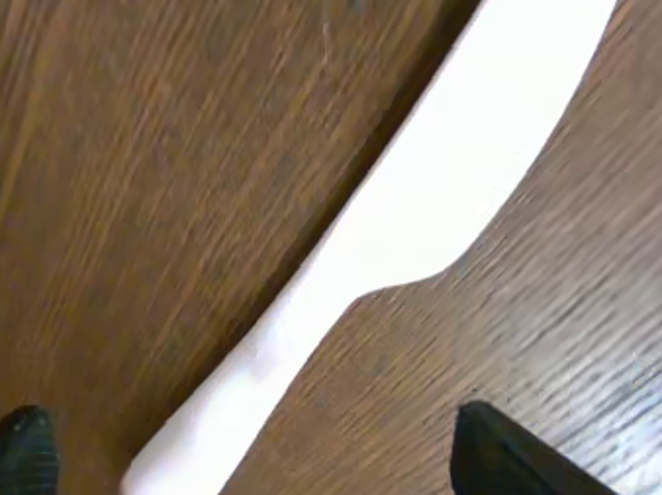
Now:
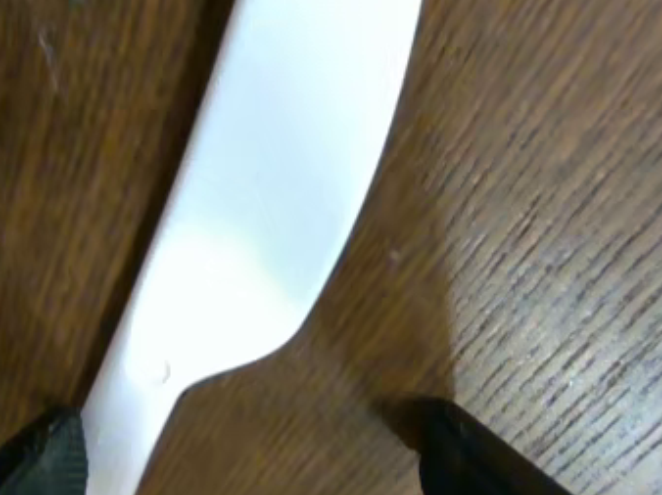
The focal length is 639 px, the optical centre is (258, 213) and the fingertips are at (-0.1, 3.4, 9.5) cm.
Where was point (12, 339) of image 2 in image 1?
[234, 246]
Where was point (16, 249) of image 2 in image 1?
[260, 176]
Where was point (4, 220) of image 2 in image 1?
[257, 154]
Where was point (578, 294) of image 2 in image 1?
out of view
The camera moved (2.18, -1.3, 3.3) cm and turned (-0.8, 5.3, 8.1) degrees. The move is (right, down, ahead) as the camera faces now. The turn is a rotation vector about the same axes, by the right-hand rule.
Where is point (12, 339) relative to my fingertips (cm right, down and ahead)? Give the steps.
Match in image 1: (234, 246)
Lens distortion: small
With the camera's turn undone = (234, 246) rotated by (0.8, -5.3, -8.1) degrees = (179, 245)
Disparity in x = 179 − 12 = 167 px
Pixels from centre = 179 − 258 = -79 px
Depth = (focal length × move right − pixels from centre × move ahead) / disparity = (639 × 2.18 − (-79) × 3.3) / 167 = (1393.02 − (-260.7)) / 167 = 1653.72 / 167 = 9.9 cm
Right of the camera = (x − centre x) × depth / focal length = (12 − 258) × 9.9 / 639 = -3.8 cm
Down from the camera = (y − centre y) × depth / focal length = (339 − 213) × 9.9 / 639 = 2.0 cm
From the fingertips = (right, down, depth) − fingertips = (-3.8, 2.0, 9.9) − (-0.1, 3.4, 9.5) = (-3.7, -1.4, 0.4) cm
Between the fingers? maybe
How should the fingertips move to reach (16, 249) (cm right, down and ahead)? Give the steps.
Match in image 1: (260, 176)
Lens distortion: small
With the camera's turn undone = (260, 176) rotated by (0.8, -5.3, -8.1) degrees = (195, 171)
Disparity in x = 195 − 16 = 179 px
Pixels from centre = 195 − 258 = -63 px
Depth = (focal length × move right − pixels from centre × move ahead) / disparity = (639 × 2.18 − (-63) × 3.3) / 179 = (1393.02 − (-207.9)) / 179 = 1600.92 / 179 = 8.9 cm
Right of the camera = (x − centre x) × depth / focal length = (16 − 258) × 8.9 / 639 = -3.4 cm
Down from the camera = (y − centre y) × depth / focal length = (249 − 213) × 8.9 / 639 = 0.5 cm
From the fingertips = (right, down, depth) − fingertips = (-3.4, 0.5, 8.9) − (-0.1, 3.4, 9.5) = (-3.3, -2.9, -0.6) cm
Between the fingers? no
